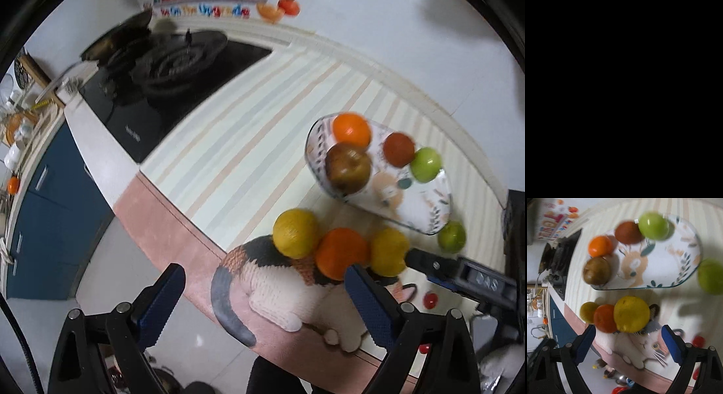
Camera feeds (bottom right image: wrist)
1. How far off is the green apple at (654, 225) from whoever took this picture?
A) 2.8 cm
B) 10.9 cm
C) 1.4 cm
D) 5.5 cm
B)
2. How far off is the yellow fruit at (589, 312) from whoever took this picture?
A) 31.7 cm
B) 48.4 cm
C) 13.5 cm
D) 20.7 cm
D)
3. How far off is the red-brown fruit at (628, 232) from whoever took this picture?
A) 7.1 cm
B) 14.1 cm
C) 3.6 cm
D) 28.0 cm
B)
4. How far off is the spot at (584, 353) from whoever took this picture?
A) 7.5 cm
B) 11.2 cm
A)
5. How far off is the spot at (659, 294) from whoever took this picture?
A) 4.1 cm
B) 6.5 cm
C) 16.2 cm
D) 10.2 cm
C)
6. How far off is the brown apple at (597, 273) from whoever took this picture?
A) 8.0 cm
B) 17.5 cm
B)
